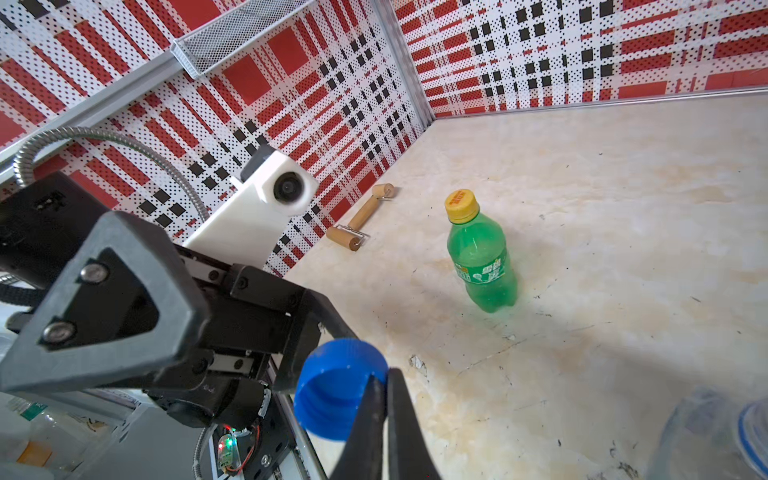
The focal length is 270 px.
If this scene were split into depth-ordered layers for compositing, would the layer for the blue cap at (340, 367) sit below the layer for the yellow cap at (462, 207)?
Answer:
no
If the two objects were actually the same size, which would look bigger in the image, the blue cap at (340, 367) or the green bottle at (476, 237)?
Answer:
the blue cap
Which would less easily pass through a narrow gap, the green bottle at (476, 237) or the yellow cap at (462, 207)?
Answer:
the green bottle
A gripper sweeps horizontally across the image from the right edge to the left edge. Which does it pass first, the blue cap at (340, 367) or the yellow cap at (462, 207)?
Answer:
the yellow cap
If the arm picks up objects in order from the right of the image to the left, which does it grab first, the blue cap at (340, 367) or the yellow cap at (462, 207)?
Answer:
the yellow cap
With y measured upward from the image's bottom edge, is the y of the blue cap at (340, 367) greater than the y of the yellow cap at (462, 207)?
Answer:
no
